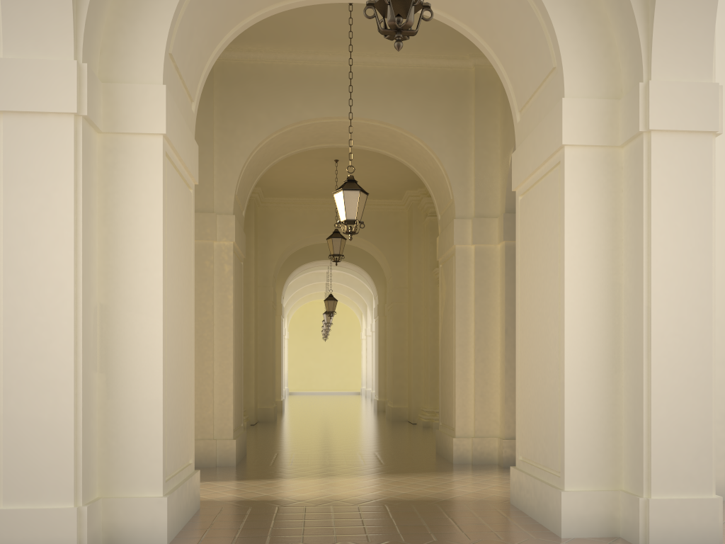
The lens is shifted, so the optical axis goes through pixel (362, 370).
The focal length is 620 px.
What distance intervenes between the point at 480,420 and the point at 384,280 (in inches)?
542

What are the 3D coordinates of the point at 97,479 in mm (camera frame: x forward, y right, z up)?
(5354, -2289, -940)

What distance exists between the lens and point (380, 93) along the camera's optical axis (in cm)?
1006

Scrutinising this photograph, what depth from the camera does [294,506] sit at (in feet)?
22.8

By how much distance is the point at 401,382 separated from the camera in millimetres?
18649

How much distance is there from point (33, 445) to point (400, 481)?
15.9 feet

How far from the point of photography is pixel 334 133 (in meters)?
10.7

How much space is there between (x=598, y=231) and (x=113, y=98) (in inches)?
176

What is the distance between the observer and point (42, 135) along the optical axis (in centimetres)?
495

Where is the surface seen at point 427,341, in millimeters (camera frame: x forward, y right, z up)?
(17151, 1812, 827)

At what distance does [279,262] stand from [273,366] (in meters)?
3.18

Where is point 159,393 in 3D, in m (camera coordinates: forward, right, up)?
(5.41, -1.77, -0.20)

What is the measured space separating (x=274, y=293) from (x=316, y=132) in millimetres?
8552

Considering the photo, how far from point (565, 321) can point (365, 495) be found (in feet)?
10.7

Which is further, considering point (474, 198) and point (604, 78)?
point (474, 198)

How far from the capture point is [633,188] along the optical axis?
5.52 metres

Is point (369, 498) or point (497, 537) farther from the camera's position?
point (369, 498)

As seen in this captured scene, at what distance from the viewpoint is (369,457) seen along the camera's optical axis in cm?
1089

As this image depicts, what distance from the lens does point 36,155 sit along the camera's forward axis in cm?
495

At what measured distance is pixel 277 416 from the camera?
2046 cm

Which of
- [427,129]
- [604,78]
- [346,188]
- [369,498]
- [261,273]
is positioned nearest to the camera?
[604,78]

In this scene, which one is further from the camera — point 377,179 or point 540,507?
point 377,179

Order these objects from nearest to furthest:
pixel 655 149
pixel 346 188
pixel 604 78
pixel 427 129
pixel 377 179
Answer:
pixel 655 149 → pixel 604 78 → pixel 346 188 → pixel 427 129 → pixel 377 179
